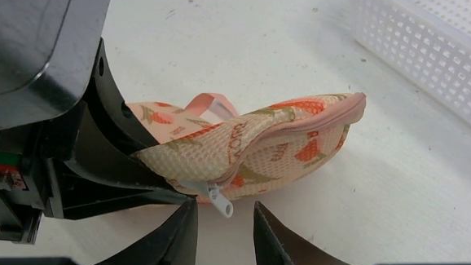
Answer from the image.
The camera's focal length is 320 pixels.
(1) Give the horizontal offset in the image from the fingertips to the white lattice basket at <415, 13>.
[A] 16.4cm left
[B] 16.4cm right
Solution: [B] 16.4cm right
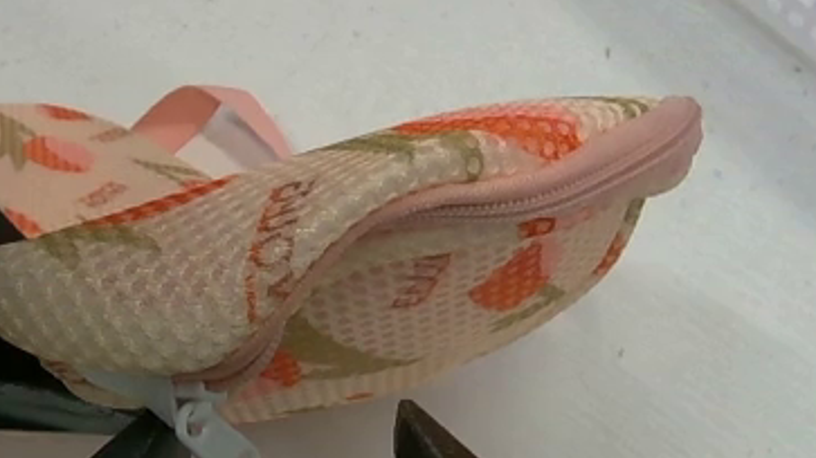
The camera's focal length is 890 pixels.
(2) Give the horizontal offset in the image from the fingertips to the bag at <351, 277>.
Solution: 1.0cm right
